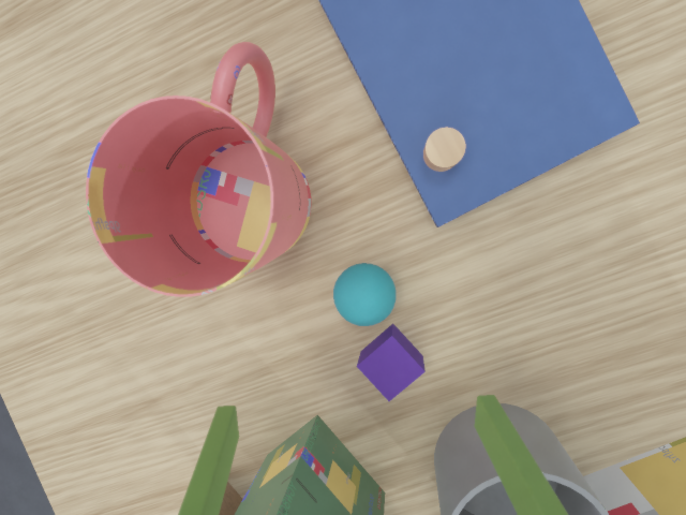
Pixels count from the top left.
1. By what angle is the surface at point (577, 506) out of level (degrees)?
90
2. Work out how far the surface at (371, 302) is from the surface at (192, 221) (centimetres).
13.1
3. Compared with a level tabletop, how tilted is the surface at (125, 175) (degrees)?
88
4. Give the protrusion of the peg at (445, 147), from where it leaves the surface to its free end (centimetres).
2.7
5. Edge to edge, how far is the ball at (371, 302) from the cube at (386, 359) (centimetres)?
0.9
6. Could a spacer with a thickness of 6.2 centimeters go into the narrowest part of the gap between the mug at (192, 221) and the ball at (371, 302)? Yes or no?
no
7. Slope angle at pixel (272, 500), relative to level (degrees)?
90
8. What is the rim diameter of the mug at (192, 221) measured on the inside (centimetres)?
8.7
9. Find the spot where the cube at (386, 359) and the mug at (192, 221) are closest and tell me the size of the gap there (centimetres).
8.3
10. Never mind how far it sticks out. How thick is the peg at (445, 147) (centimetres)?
2.2
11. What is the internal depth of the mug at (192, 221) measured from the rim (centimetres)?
9.9
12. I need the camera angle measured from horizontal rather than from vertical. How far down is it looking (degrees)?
80
